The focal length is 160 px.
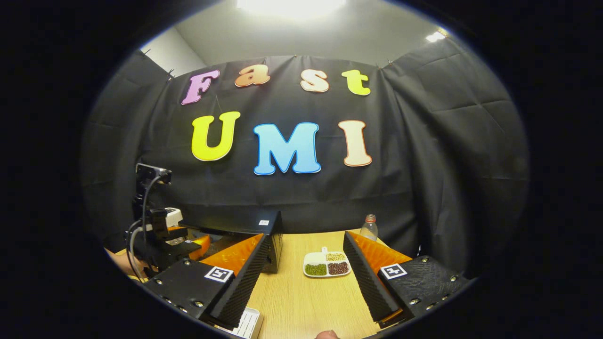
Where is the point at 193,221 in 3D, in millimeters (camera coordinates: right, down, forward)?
(-341, 175, 360)

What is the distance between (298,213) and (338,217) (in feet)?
0.642

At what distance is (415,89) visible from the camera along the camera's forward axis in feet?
1.998

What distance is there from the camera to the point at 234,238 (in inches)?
13.06

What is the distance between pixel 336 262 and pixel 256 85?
1.073m

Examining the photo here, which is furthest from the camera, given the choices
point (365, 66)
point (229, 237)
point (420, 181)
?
point (365, 66)

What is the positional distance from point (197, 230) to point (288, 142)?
58.2 centimetres

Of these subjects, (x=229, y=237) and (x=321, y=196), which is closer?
(x=229, y=237)

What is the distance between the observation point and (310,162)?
2.364 ft

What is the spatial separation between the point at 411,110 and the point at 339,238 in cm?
92.1

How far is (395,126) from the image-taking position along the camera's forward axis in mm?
767

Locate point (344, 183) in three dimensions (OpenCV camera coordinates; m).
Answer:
(0.205, 0.061, 0.718)

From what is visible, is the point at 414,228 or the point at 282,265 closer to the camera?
the point at 282,265

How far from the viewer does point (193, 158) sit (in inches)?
27.19

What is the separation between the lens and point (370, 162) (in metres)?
0.737

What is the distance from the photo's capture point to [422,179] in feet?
2.025

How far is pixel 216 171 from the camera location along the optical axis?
2.282 ft
